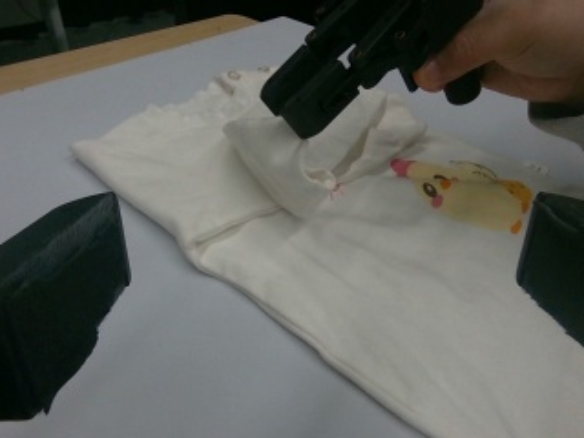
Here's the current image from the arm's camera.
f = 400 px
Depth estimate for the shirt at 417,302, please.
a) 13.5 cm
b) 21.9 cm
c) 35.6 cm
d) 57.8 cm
b)

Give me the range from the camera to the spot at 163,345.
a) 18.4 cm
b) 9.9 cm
a)

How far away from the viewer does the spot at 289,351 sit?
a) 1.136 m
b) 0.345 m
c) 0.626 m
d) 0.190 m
d)

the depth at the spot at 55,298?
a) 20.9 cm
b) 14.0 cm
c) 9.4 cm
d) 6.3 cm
d)

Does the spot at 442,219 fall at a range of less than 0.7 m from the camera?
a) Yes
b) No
a)

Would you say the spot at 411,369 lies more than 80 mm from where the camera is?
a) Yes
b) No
a)

